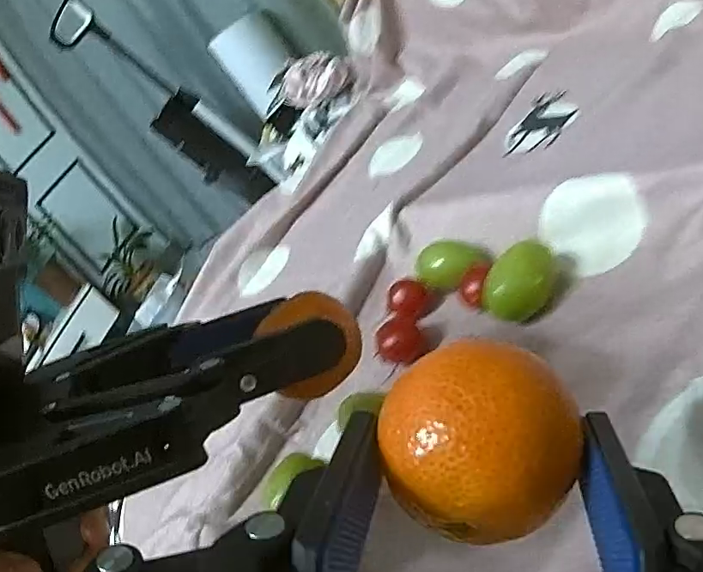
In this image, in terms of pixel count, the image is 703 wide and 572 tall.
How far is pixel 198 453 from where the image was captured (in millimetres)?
131

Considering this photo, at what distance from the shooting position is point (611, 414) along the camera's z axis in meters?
0.202

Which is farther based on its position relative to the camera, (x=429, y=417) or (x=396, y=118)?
(x=396, y=118)

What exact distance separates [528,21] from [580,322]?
46.7 cm

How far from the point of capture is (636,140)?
1.071 ft

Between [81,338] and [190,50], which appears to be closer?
[190,50]

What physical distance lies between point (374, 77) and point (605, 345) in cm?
60.3

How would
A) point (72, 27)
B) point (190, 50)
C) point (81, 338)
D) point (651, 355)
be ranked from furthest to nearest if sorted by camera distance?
point (81, 338) → point (190, 50) → point (72, 27) → point (651, 355)

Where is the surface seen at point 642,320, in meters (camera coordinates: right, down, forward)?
(0.135, 0.016, 0.219)

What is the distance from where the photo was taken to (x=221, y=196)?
2100mm

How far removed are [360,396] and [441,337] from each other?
71 millimetres

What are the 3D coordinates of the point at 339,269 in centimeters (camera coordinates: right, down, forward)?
(-1.1, -1.5, 47.5)

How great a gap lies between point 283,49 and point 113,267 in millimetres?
1564

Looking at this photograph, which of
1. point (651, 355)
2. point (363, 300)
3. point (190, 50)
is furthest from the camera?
point (190, 50)

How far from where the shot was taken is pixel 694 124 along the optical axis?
29.7 centimetres

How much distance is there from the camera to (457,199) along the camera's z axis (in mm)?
372

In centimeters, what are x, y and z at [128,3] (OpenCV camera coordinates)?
(-81.6, -92.3, 149.3)

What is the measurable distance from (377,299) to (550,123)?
8.57 inches

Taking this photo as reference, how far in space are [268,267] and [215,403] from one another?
43.3 cm

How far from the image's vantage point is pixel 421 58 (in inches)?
26.96

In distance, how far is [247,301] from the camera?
553 millimetres

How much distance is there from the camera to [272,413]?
33.9cm
